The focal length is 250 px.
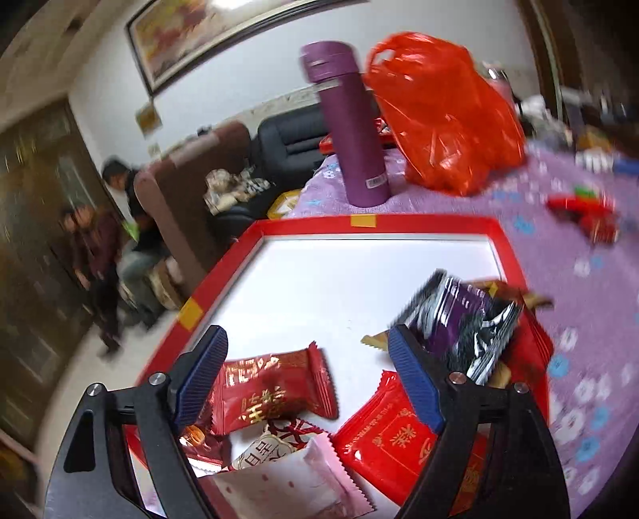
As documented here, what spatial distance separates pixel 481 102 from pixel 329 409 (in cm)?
38.8

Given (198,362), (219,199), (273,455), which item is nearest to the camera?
(198,362)

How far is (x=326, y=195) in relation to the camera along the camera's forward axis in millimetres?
367

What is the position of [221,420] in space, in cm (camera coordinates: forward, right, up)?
(11.5, -5.0, -9.3)

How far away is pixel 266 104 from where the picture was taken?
152.5 cm

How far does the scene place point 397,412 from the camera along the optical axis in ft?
0.341

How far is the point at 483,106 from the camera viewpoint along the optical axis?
226mm

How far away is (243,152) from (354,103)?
153.4cm

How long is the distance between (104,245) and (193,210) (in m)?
0.973

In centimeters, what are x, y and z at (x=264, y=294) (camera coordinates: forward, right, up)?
(22.5, -4.0, -3.1)

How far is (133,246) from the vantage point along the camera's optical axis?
4.344 feet

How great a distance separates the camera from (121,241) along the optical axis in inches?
59.70

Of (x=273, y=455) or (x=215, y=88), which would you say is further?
(x=215, y=88)

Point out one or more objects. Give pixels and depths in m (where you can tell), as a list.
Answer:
- pink-white packet (291, 484)
- bright red packet (383, 438): 0.095 m
- purple-black foil packet (462, 319)
- dark red candy packet (272, 389): 0.124 m
- purple flask (347, 127): 0.262 m
- orange-red plastic bag (443, 112): 0.252 m

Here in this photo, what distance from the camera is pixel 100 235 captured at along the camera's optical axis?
1.353 meters

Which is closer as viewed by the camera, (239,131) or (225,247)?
(225,247)

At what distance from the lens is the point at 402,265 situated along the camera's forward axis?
0.209 metres

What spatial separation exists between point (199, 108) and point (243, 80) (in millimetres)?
455
